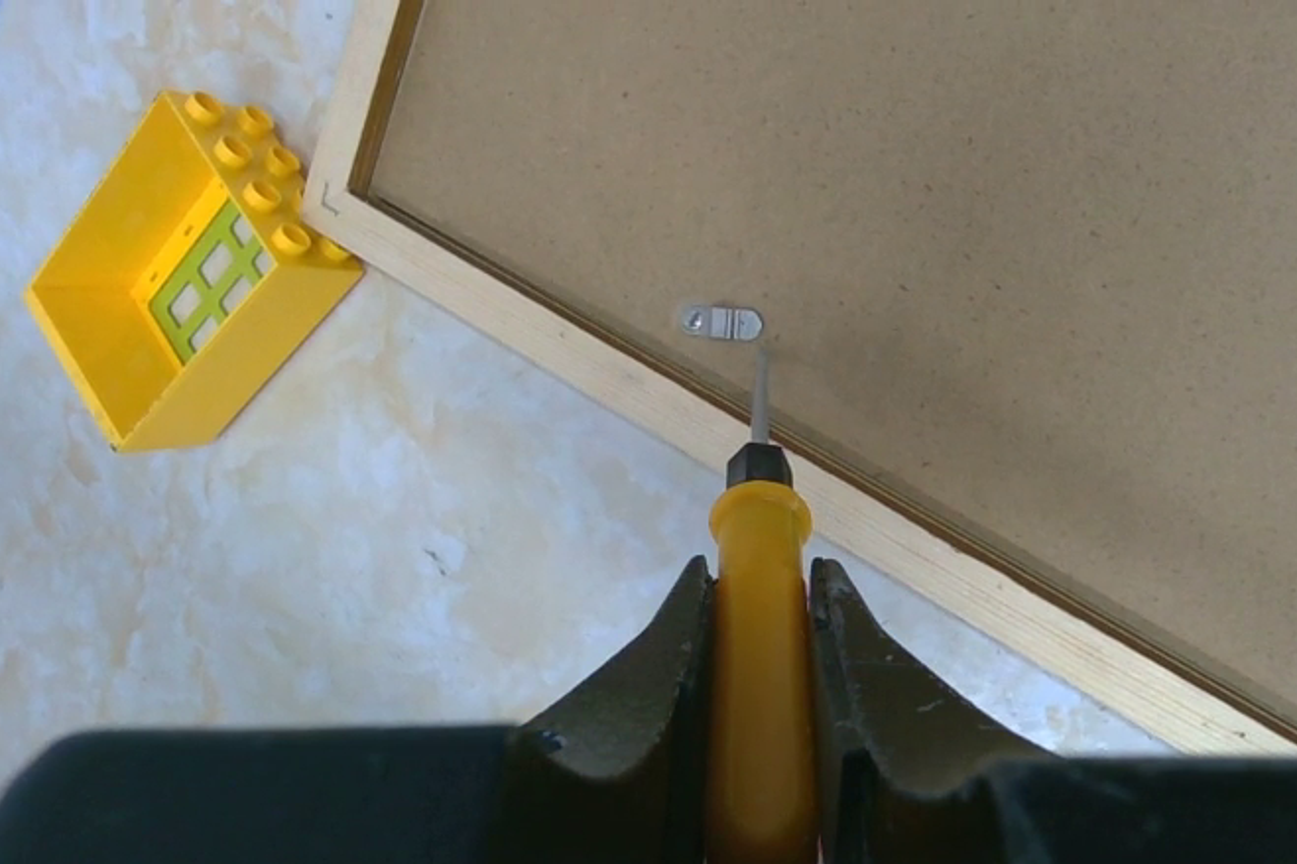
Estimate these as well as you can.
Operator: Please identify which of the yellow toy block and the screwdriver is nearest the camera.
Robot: The screwdriver.
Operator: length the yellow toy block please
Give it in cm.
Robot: About 10.3 cm.
